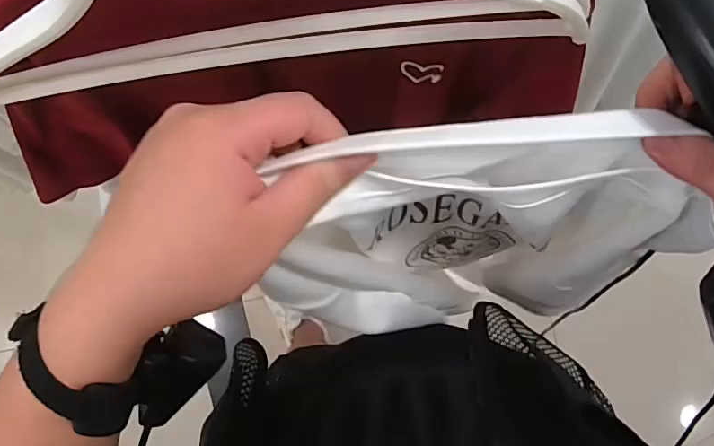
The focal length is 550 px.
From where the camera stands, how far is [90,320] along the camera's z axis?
0.210 metres

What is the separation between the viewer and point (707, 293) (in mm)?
255

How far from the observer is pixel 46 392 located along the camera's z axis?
0.220 m

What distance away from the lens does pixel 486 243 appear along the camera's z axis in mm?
413

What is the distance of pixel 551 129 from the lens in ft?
0.735

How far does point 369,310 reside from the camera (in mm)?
397
